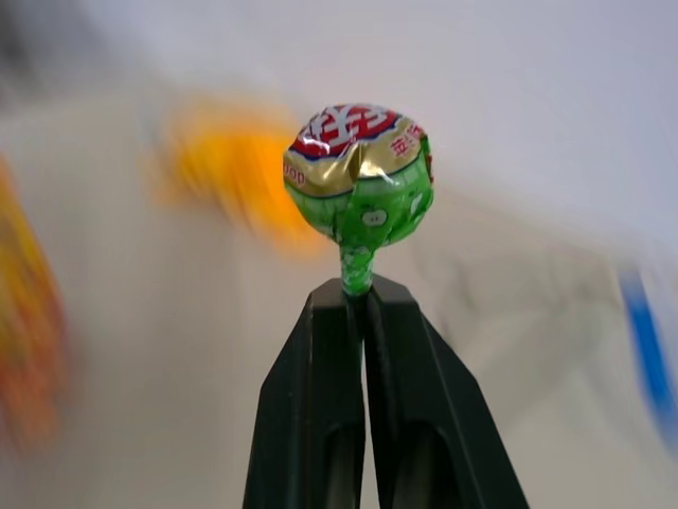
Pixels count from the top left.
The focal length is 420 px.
Query: What's the z-distance of the surface at (334, 315) from the camera?
Result: 8 cm.
Query: Estimate the distance from the camera to the surface at (380, 329).
Result: 7 cm.
Query: How far away does the surface at (360, 155) sit from the point where this was shot?
Result: 8 cm.
Query: I need the actual distance from the surface at (447, 383) to the green-wrapped lollipop at (360, 178), not the on-screen one.
Result: 4 cm.
Query: is the green-wrapped lollipop at (360, 178) closer than 6 cm to the camera
Result: No.
Query: Find the depth of the surface at (336, 174).
Result: 8 cm.
Query: How far away does the surface at (343, 198) sit from the point where this was shot?
Result: 7 cm.
Query: What distance separates the surface at (447, 383) from the camera?
Result: 6 cm.
